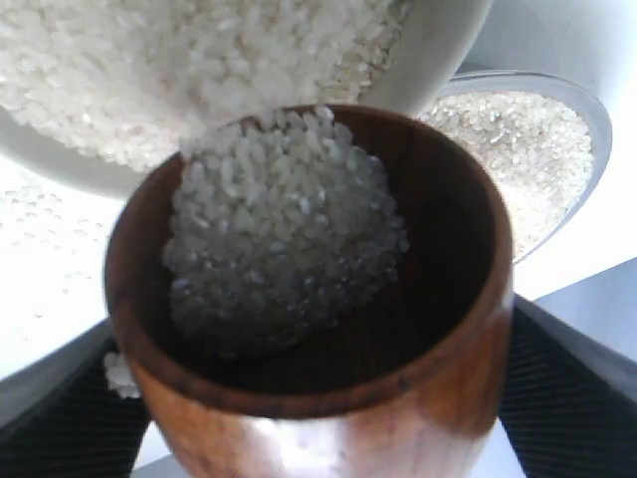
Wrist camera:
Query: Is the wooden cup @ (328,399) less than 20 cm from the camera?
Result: Yes.
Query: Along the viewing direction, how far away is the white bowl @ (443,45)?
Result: ~13.8 cm.
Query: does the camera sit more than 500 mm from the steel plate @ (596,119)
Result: No.
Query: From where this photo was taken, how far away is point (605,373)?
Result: ~7.7 cm.
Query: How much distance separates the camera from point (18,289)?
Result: ~26.3 cm.
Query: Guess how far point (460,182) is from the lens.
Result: ~10.3 cm.
